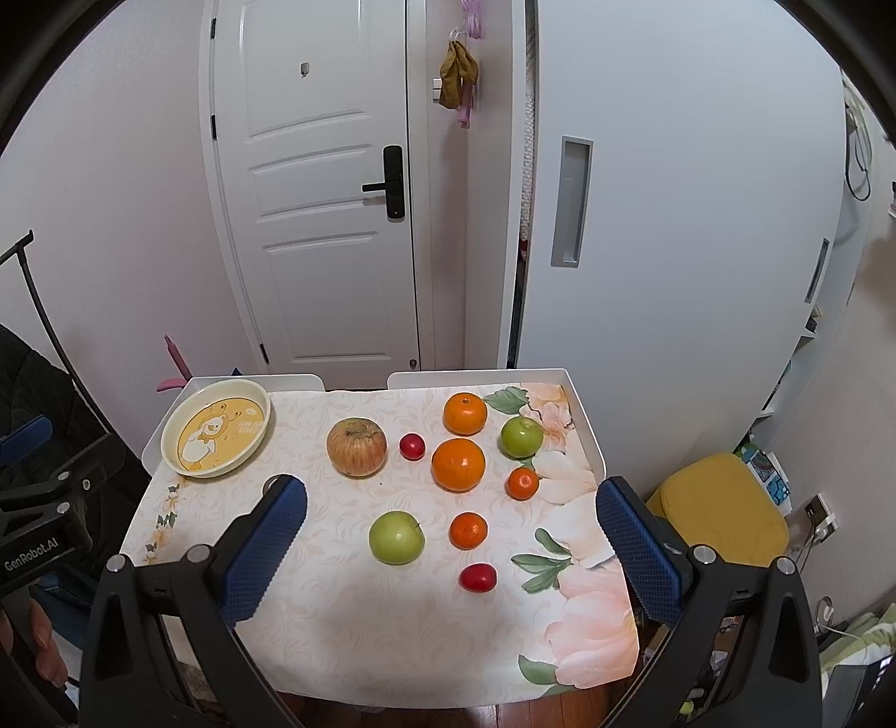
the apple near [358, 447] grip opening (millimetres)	71
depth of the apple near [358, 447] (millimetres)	370
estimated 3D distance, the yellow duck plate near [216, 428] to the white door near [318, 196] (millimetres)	983
